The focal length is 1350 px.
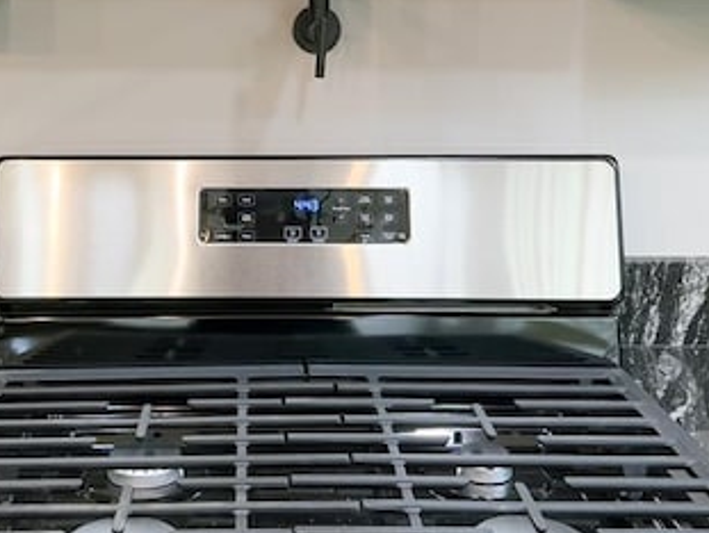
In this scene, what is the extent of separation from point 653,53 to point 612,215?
0.77 feet

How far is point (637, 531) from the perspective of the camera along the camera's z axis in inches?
41.9

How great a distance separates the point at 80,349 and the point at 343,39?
49 cm

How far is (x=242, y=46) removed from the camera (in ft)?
5.34

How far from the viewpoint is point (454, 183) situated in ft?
5.05

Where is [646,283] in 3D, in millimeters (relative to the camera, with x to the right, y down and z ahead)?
(355, 20, 1678)

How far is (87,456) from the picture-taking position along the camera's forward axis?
1.25m

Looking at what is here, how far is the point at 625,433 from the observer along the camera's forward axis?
1.35 metres

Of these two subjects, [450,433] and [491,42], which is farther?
[491,42]

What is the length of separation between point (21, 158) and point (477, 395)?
1.88 feet

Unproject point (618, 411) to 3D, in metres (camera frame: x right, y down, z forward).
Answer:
(0.27, 0.15, 1.41)

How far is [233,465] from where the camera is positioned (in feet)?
4.00

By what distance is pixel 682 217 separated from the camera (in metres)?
1.70

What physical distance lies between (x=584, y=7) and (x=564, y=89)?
0.34 ft

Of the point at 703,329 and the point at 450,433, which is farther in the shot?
the point at 703,329

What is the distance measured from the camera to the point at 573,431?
4.46 ft

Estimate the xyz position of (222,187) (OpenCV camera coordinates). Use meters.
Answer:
(-0.15, -0.09, 1.53)

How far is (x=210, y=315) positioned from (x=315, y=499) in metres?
0.41

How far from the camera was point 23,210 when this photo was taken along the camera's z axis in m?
1.52

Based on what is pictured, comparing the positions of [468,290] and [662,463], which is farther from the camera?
[468,290]

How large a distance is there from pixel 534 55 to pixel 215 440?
0.68m
